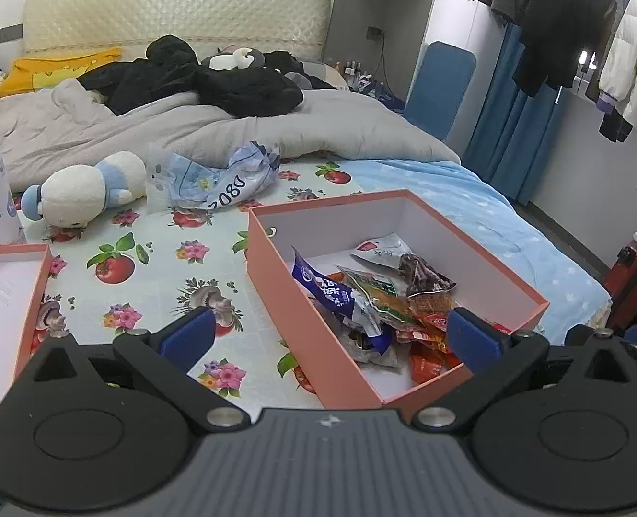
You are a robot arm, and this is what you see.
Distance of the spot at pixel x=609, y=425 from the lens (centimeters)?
About 4.6 centimetres.
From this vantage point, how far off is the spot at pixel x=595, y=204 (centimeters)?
About 180.5 centimetres.
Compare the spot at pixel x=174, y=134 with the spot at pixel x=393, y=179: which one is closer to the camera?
The spot at pixel x=174, y=134.
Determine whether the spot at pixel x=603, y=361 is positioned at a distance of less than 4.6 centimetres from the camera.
No.
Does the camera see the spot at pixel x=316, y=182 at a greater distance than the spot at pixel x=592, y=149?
No.
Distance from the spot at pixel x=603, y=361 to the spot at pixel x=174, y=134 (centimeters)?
About 85.9 centimetres.
